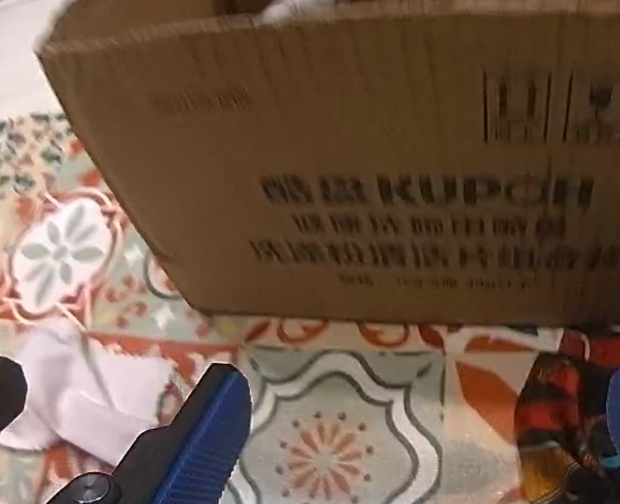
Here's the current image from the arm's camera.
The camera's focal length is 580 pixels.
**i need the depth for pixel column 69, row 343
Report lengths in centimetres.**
26.9

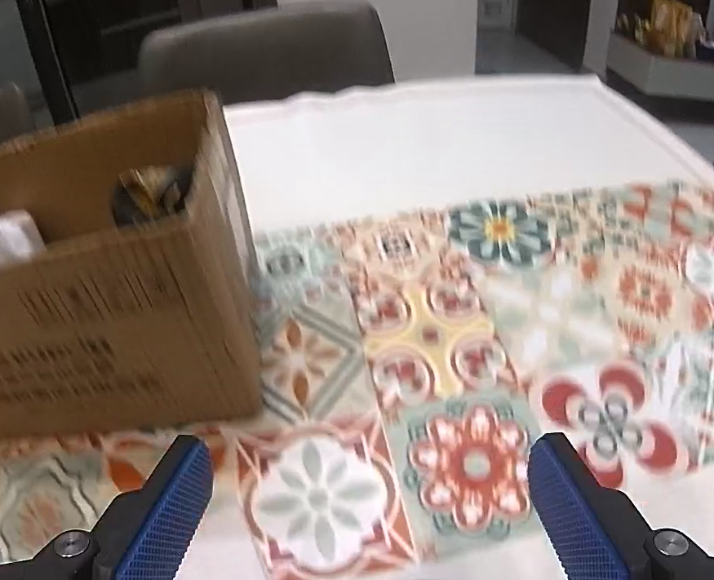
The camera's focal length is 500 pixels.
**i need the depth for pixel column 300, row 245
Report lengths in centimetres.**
41.3

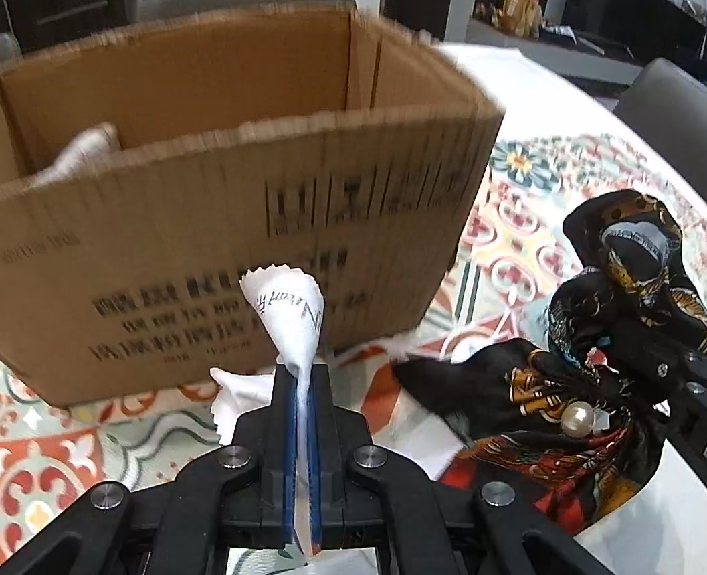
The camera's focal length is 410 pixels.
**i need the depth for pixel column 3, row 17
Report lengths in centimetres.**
74.2

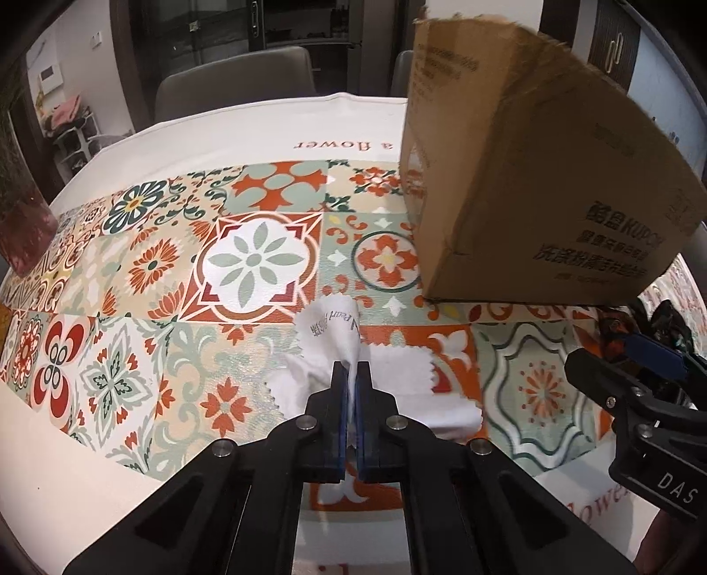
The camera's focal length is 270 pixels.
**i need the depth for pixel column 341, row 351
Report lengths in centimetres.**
11.3

